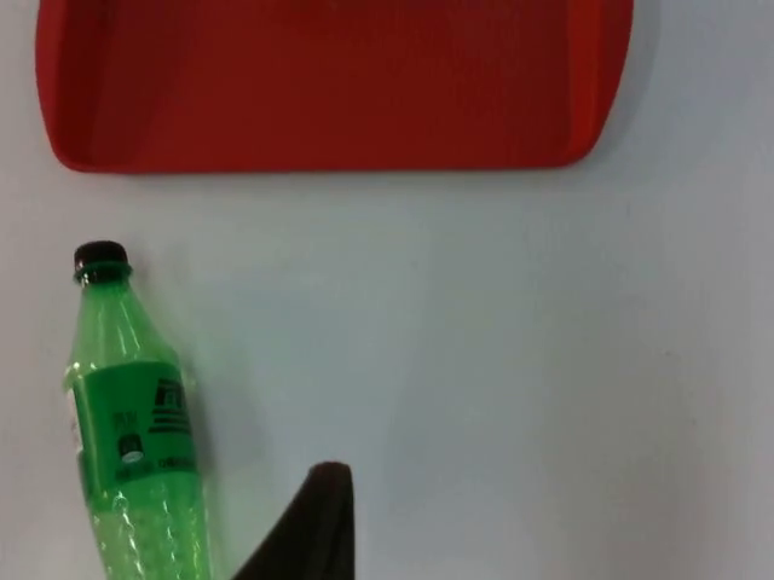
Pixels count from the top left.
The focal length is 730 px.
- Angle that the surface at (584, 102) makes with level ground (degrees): 42
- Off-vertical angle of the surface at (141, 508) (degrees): 60
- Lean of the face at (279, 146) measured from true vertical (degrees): 88
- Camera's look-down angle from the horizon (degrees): 68
